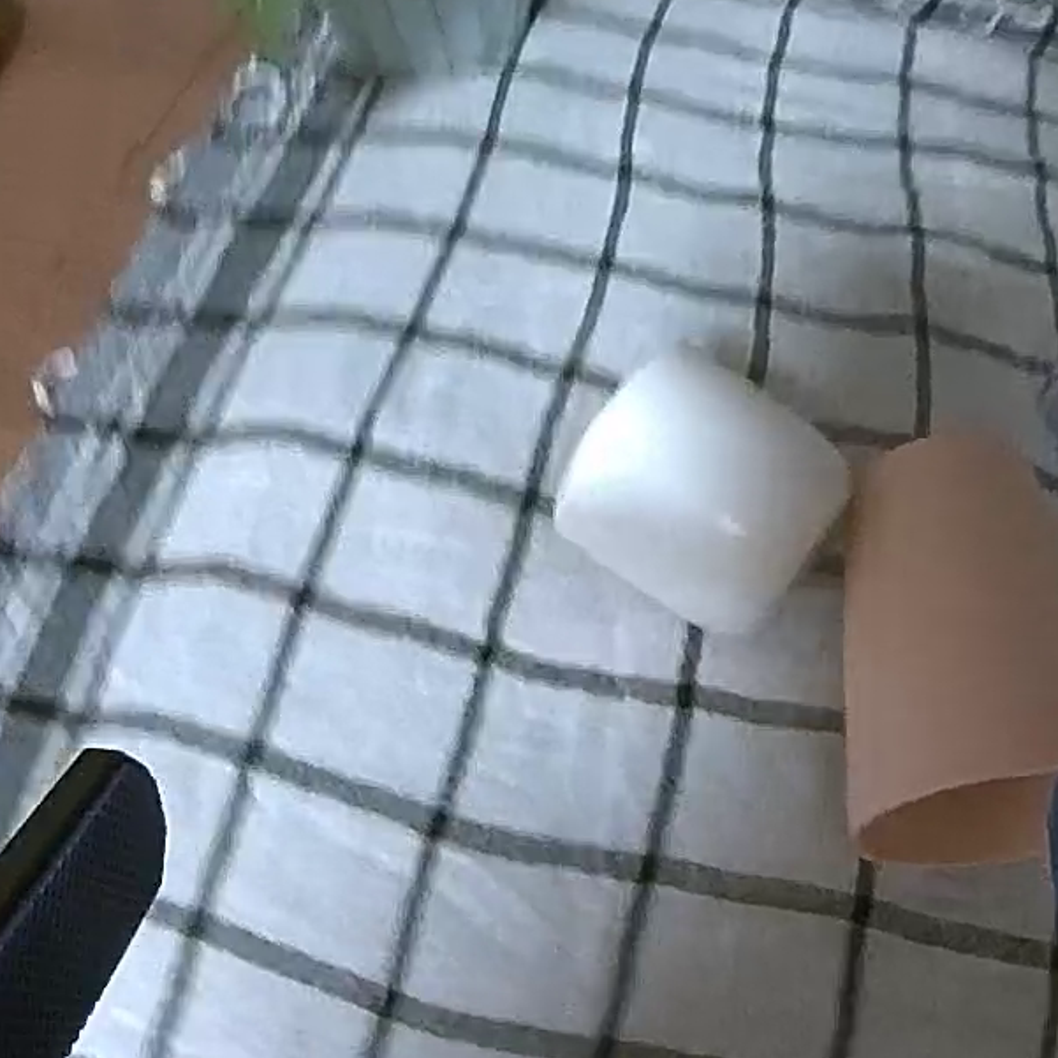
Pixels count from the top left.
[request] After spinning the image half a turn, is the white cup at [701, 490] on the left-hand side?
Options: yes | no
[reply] yes
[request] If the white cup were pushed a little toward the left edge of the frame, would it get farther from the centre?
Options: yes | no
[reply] no
